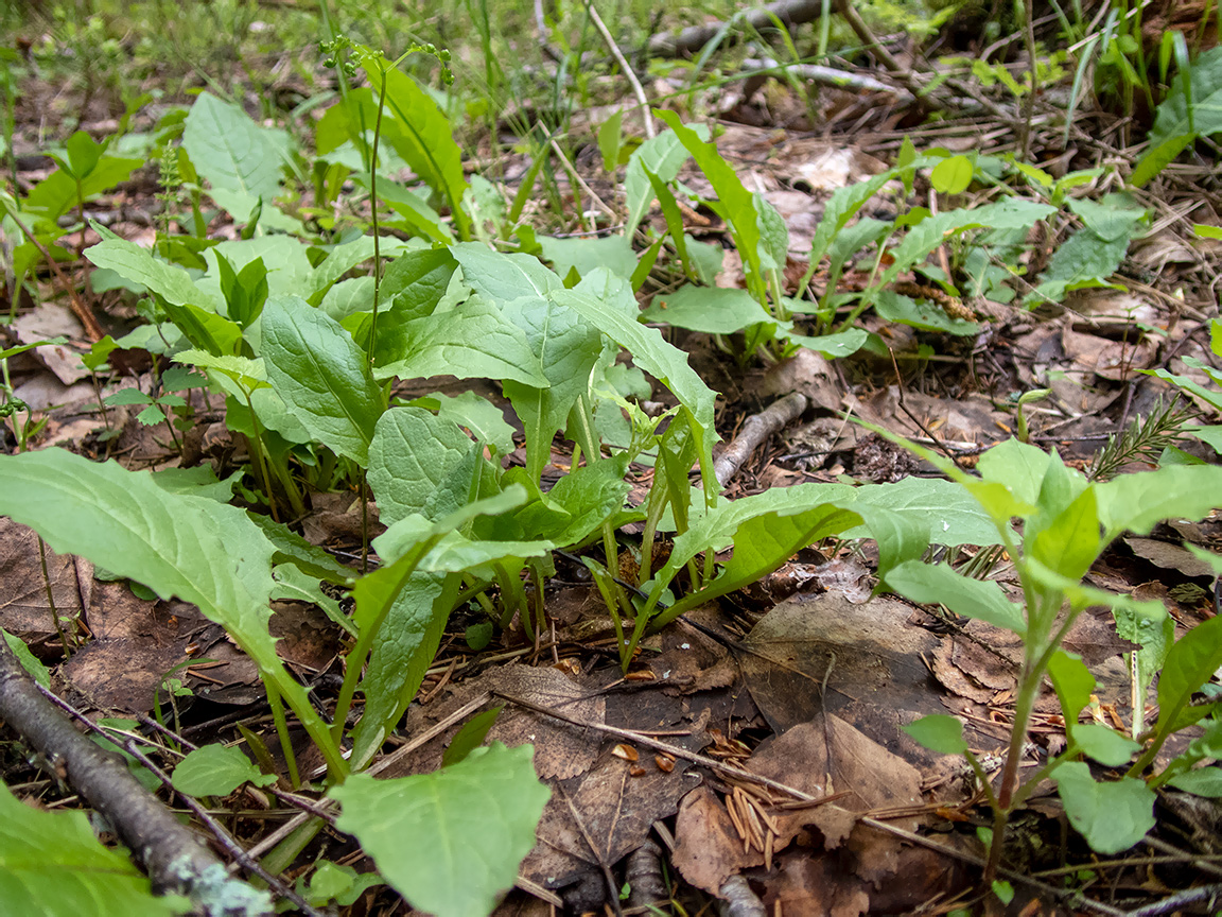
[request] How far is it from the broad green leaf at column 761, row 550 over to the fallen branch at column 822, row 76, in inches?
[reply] about 29.0 inches
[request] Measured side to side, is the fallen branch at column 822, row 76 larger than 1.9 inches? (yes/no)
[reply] no
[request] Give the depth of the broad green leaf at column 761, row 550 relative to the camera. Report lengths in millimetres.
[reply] about 366 millimetres
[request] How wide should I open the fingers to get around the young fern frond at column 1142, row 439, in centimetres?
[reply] about 2.4 centimetres
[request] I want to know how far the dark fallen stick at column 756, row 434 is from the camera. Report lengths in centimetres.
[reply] about 52.7 centimetres
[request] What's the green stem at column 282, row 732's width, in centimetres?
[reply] about 0.4 centimetres
